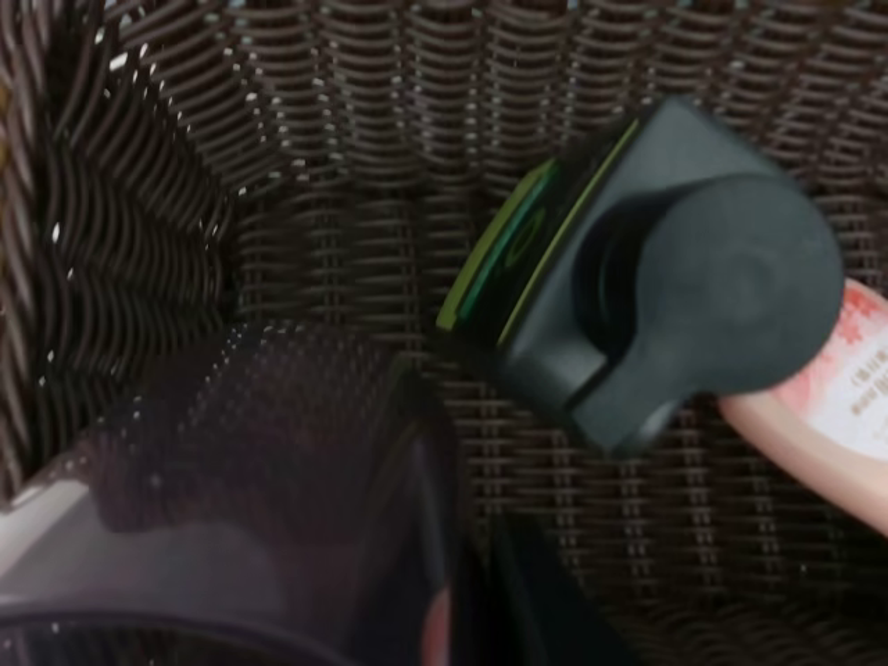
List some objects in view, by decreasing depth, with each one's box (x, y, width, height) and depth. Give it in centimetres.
1. brown wicker basket: [0, 0, 888, 665]; 21.6 cm
2. pink oval container: [719, 280, 169, 254]; 21.6 cm

